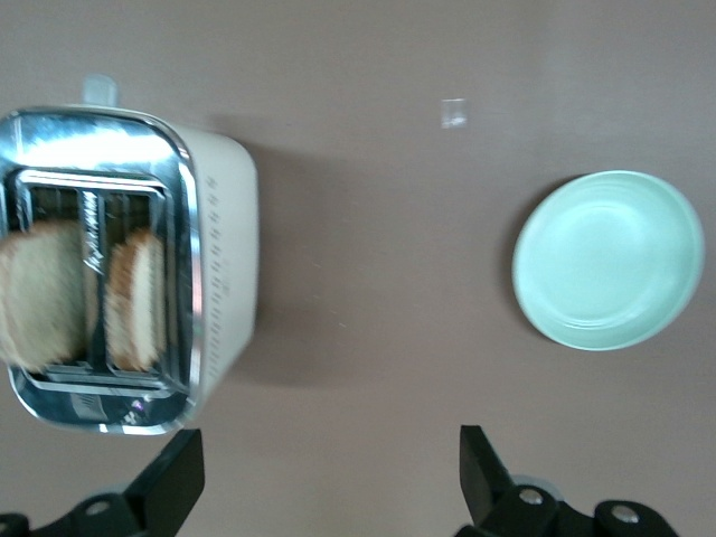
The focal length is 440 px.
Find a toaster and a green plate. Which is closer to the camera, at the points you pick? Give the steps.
Toaster: pixel (110, 168), depth ≈ 29.6 cm
Green plate: pixel (608, 262), depth ≈ 48.2 cm
Compare the depths: 29.6 < 48.2
Answer: toaster
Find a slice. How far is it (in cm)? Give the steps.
Position in the image: (40, 260)
Edges: (42, 222), (42, 369)
Apparent size = 369 - 222 = 147 px
True size ≈ 10.6 cm
Depth = focal length × true size / apparent size = 440 × 10.6 / 147 = 31.7 cm
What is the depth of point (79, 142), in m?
0.293
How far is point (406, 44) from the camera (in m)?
0.443
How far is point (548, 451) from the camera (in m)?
0.542
